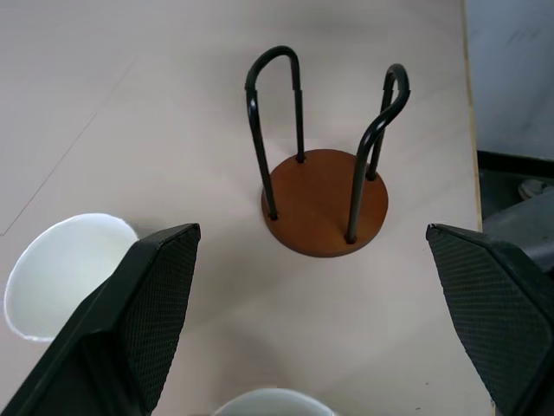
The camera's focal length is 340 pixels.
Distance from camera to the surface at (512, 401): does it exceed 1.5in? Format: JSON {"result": true}
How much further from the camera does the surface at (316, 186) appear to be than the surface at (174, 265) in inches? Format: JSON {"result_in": 8.2}
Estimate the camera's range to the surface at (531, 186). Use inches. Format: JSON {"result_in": 36.3}
